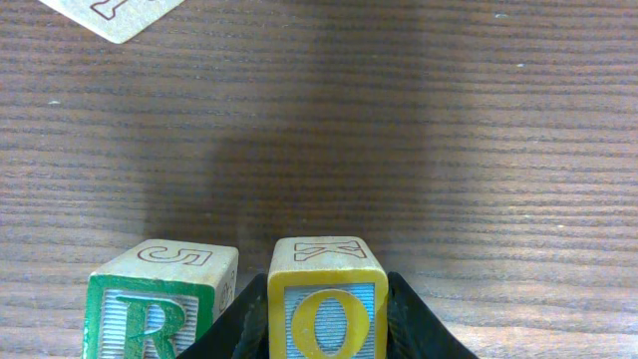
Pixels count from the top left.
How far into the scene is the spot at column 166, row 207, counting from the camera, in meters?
0.105 m

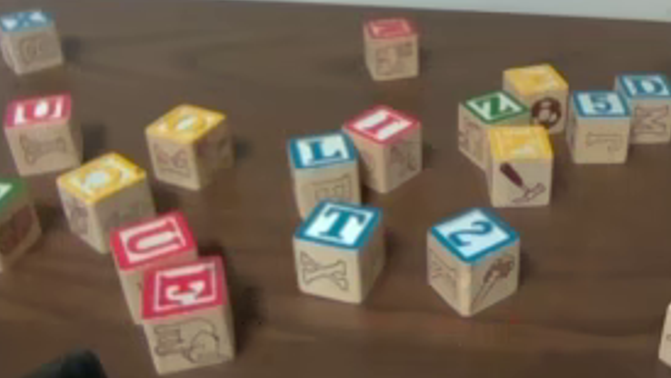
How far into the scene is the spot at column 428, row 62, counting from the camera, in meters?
0.534 m

